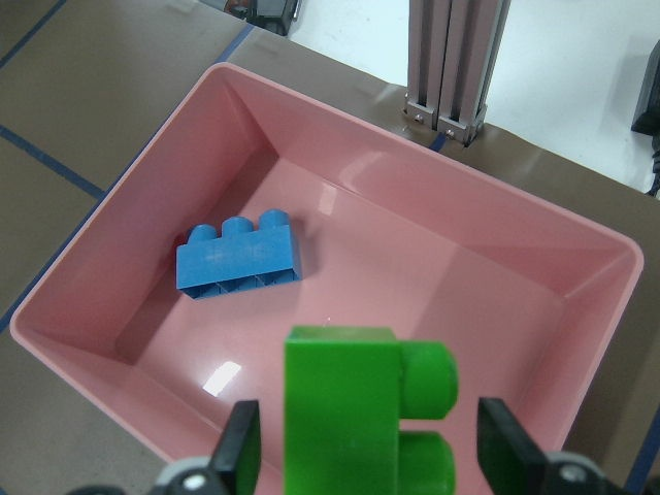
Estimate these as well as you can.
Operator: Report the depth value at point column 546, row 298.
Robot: 35.6 cm
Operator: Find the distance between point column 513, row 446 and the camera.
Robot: 12.9 cm
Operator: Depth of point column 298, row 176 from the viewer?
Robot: 41.9 cm
